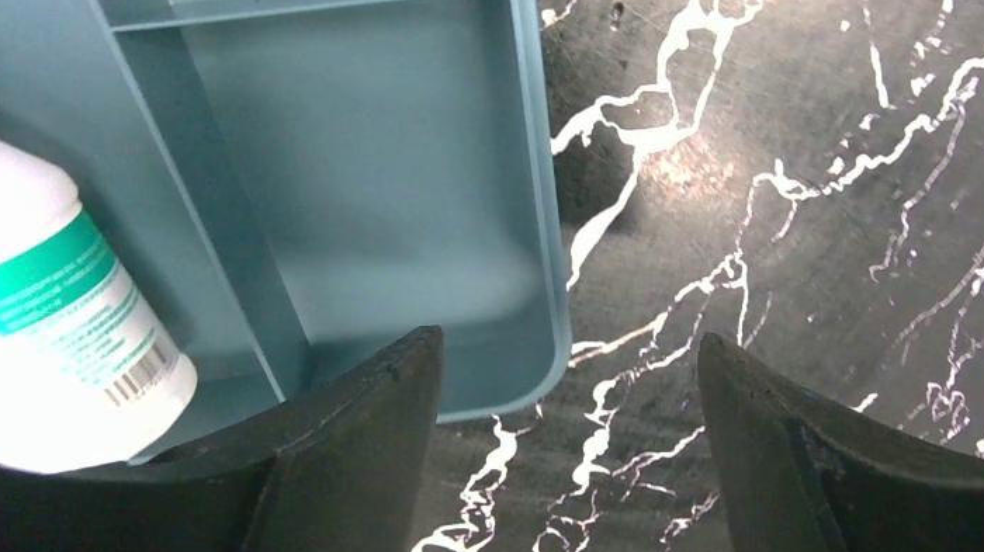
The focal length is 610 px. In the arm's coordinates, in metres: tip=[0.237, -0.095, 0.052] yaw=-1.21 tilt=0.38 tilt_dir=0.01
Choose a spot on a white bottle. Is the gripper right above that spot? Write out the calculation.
White bottle: pixel (93, 372)
Where the gripper would land: (563, 330)
Error right in the image ≈ -0.108 m
Error up in the image ≈ 0.003 m
Image right, in the arm's axes = (cos(yaw), sin(yaw)) = (cos(-1.21), sin(-1.21)) = (0.353, -0.936)
Image up, in the arm's axes = (-sin(yaw), cos(yaw)) = (0.936, 0.353)
Move = error right × image right + error up × image up = -0.108 × (0.353, -0.936) + 0.003 × (0.936, 0.353) = (-0.035, 0.102) m
Target = tip + move = (0.237, -0.095) + (-0.035, 0.102) = (0.202, 0.007) m
Length of the move = √((-0.035)² + 0.102²) = 0.108 m
Lined up (within 0.02 m)? 0.108 ≥ 0.02, so no
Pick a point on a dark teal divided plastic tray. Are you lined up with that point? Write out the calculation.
Dark teal divided plastic tray: pixel (274, 84)
Where the gripper would land: (563, 330)
Error right in the image ≈ -0.065 m
Error up in the image ≈ 0.058 m
Image right, in the arm's axes = (cos(yaw), sin(yaw)) = (cos(-1.21), sin(-1.21)) = (0.353, -0.936)
Image up, in the arm's axes = (-sin(yaw), cos(yaw)) = (0.936, 0.353)
Move = error right × image right + error up × image up = -0.065 × (0.353, -0.936) + 0.058 × (0.936, 0.353) = (0.031, 0.081) m
Target = tip + move = (0.237, -0.095) + (0.031, 0.081) = (0.268, -0.014) m
Length of the move = √(0.031² + 0.081²) = 0.087 m
Lined up (within 0.02 m)? 0.087 ≥ 0.02, so no
